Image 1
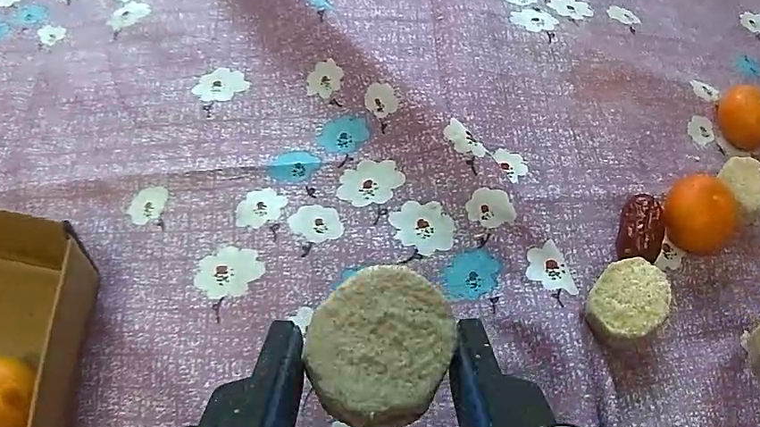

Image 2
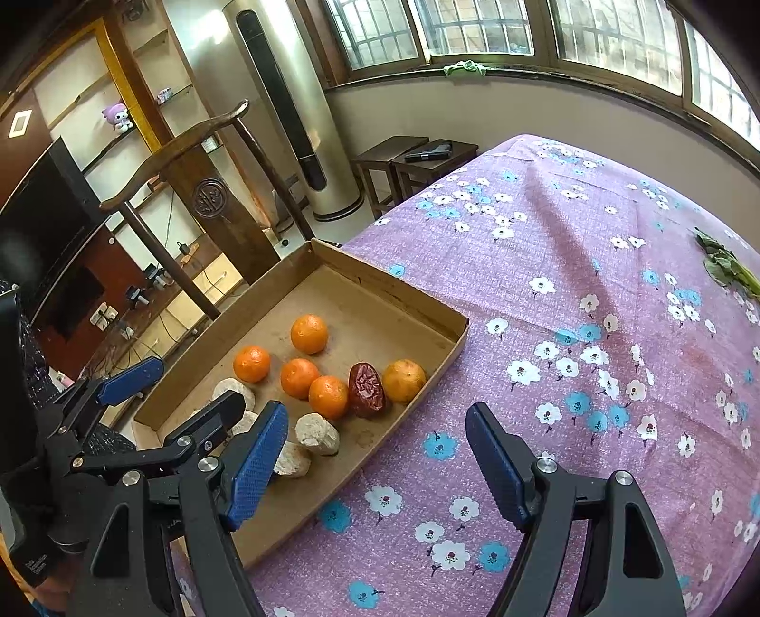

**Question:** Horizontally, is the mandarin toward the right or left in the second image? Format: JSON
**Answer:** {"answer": "left"}

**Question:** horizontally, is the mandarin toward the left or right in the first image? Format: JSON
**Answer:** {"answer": "right"}

